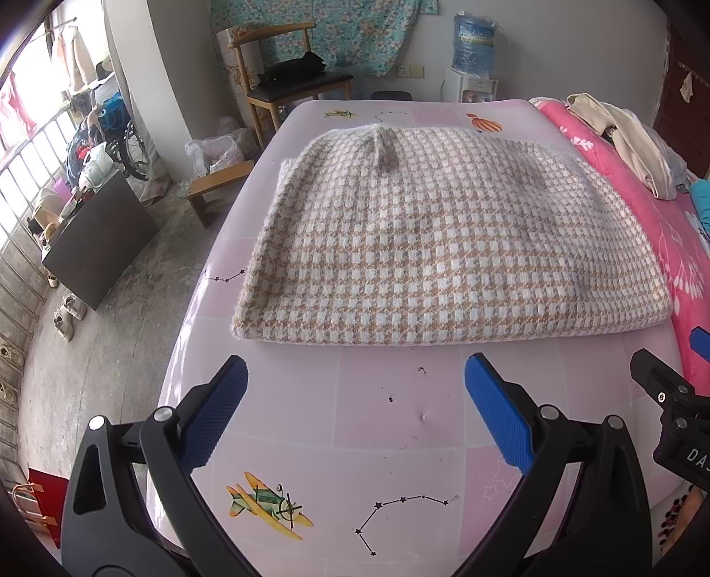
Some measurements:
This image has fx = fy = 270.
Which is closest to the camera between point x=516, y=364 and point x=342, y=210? point x=516, y=364
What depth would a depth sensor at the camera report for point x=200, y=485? around 6 inches
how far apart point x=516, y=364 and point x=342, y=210 around 8 inches
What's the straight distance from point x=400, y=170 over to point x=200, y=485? around 14 inches
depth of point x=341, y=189 around 10 inches
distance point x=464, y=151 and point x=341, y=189 around 6 inches
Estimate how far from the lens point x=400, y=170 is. around 10 inches
